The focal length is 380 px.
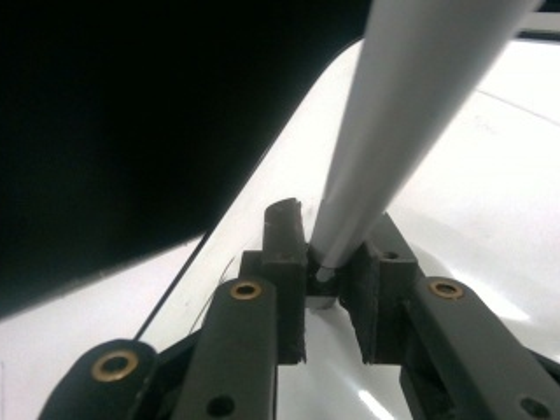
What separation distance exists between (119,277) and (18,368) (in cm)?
10.8

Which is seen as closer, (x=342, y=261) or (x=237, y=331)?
(x=237, y=331)

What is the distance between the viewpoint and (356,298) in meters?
0.087

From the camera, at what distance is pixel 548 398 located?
0.047 m

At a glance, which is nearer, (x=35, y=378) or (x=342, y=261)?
(x=342, y=261)

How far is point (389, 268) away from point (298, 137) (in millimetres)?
105

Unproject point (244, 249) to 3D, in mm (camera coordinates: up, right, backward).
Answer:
(-17, -15, -161)

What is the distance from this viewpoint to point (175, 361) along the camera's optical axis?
0.064 metres

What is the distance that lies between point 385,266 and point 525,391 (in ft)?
0.103

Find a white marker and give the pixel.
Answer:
(408, 114)

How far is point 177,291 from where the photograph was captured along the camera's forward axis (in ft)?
0.561

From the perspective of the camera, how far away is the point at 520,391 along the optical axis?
4.8 cm

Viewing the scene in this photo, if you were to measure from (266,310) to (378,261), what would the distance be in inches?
0.96

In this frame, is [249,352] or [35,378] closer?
[249,352]

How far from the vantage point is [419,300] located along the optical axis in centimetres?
6.9

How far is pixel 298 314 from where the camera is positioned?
78 millimetres

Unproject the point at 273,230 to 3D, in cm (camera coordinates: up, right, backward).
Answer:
(-0.5, -0.1, -9.2)

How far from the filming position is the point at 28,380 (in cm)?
28.8
